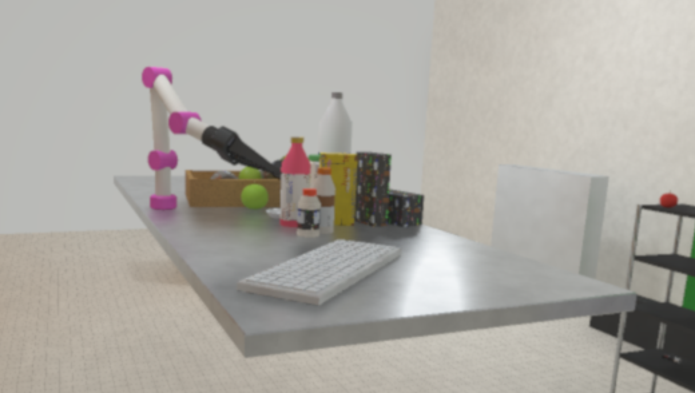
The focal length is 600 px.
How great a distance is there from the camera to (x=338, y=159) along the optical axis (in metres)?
1.37

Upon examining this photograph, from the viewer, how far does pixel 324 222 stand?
1281mm

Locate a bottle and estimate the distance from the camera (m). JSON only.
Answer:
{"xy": [293, 181], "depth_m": 1.328}

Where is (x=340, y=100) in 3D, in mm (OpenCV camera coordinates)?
(-21, -249, 1582)

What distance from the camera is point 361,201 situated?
1433 millimetres

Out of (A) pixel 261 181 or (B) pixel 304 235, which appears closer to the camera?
(B) pixel 304 235

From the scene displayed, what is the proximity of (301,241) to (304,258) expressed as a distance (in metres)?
0.22

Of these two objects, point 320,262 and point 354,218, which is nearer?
point 320,262

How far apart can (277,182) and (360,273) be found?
750mm

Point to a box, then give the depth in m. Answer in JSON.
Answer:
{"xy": [342, 185], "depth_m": 1.378}

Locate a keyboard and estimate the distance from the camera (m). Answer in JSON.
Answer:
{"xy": [320, 272], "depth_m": 0.895}

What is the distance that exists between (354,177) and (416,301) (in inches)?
23.01

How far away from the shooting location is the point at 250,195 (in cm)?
153.5

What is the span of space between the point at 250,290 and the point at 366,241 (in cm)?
44.3

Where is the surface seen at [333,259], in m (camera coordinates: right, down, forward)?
(-0.023, 0.104, 0.977)

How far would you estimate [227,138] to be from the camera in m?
1.28

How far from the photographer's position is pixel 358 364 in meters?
2.73

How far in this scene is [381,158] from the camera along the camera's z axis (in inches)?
54.37

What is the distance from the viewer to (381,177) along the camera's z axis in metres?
1.39
